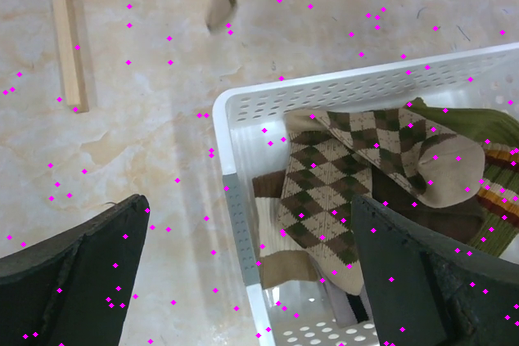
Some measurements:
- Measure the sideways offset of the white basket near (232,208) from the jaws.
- 12 mm to the left.
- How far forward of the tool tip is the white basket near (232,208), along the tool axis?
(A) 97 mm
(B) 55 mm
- B
